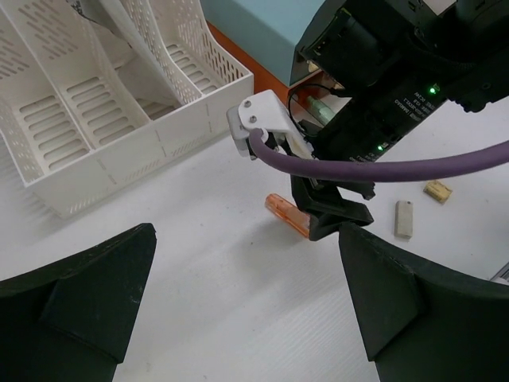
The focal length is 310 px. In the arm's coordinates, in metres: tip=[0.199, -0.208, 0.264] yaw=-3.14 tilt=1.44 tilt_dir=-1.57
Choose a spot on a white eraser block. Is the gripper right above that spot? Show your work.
White eraser block: pixel (403, 230)
Where the gripper would land: (248, 322)
Error right in the picture ≈ 0.209 m
Error up in the picture ≈ 0.115 m
Picture right, in the arm's axes = (cos(yaw), sin(yaw)) = (cos(-3.14), sin(-3.14)) = (-1.000, -0.002)
Picture up, in the arm's axes = (-sin(yaw), cos(yaw)) = (0.002, -1.000)
Move = error right × picture right + error up × picture up = 0.209 × (-1.000, -0.002) + 0.115 × (0.002, -1.000) = (-0.209, -0.115) m
Target = tip + move = (0.199, -0.208) + (-0.209, -0.115) = (-0.010, -0.323) m
Distance to move = √((-0.209)² + (-0.115)²) = 0.239 m
Lined up (within 0.02 m)? 0.239 ≥ 0.02, so no
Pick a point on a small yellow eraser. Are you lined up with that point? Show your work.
Small yellow eraser: pixel (439, 191)
Where the gripper would land: (248, 322)
Error right in the picture ≈ 0.275 m
Error up in the picture ≈ 0.176 m
Picture right, in the arm's axes = (cos(yaw), sin(yaw)) = (cos(-3.14), sin(-3.14)) = (-1.000, -0.002)
Picture up, in the arm's axes = (-sin(yaw), cos(yaw)) = (0.002, -1.000)
Move = error right × picture right + error up × picture up = 0.275 × (-1.000, -0.002) + 0.176 × (0.002, -1.000) = (-0.275, -0.177) m
Target = tip + move = (0.199, -0.208) + (-0.275, -0.177) = (-0.076, -0.385) m
Distance to move = √((-0.275)² + (-0.177)²) = 0.327 m
Lined up (within 0.02 m)? 0.327 ≥ 0.02, so no
